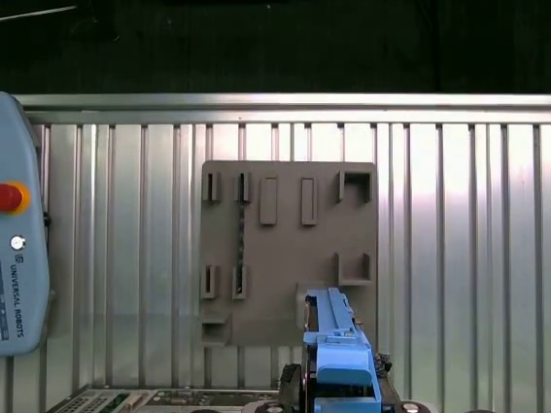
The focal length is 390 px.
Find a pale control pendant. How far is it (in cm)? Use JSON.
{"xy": [18, 265], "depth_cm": 41.8}
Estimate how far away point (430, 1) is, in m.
1.29
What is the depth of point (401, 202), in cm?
46.1
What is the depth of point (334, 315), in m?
0.19
